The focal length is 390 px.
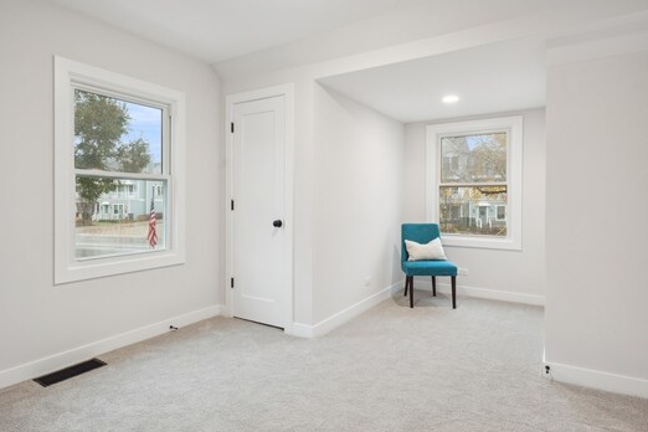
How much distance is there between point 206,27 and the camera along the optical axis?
2970 millimetres

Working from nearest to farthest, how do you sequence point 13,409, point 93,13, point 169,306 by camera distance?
point 13,409
point 93,13
point 169,306

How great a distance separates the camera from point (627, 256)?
252 centimetres

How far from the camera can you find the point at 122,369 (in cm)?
266

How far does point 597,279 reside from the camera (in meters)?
2.60

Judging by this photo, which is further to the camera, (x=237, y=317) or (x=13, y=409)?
(x=237, y=317)

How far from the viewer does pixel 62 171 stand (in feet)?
8.64

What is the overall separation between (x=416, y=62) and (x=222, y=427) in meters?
2.77

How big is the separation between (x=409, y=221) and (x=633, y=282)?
9.94 ft

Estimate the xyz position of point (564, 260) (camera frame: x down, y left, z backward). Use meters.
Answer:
(0.29, -1.58, -2.69)

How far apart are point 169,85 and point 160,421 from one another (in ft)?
8.79

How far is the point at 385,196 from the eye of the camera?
491cm

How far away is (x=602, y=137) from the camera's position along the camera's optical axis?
101 inches

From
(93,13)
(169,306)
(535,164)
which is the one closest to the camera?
(93,13)

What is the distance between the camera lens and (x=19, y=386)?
237 cm

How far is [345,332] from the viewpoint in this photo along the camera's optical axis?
360cm

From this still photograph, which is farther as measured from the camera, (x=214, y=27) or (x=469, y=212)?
(x=469, y=212)

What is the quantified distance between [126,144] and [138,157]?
144 millimetres

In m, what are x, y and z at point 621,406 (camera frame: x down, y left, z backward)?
(1.10, -1.70, -2.39)

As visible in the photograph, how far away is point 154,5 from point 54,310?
2.24 meters

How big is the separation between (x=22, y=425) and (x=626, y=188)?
3.70 m

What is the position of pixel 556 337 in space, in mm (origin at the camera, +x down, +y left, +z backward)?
(802, -1539, -2722)

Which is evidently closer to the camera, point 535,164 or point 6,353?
point 6,353
